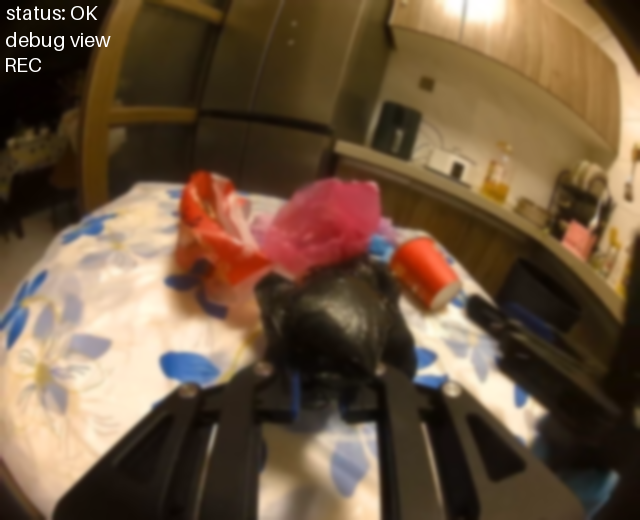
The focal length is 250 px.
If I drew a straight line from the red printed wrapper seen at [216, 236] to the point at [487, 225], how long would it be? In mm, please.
I get 1041 mm.
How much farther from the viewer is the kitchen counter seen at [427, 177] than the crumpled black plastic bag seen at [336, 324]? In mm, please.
About 793 mm further away.
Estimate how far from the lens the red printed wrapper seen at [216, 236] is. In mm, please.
It's about 158 mm away.
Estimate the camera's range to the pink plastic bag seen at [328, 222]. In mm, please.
226 mm or so.
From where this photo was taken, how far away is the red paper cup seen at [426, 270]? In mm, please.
Maybe 282 mm.
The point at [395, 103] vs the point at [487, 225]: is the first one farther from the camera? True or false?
true
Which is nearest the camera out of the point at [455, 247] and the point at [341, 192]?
The point at [341, 192] is nearer.
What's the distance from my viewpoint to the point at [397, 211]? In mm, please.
Close to 975 mm.
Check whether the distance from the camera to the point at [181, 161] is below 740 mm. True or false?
false
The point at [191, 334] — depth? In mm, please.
That's 166 mm.
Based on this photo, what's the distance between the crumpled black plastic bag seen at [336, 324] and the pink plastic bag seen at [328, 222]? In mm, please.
I get 162 mm.
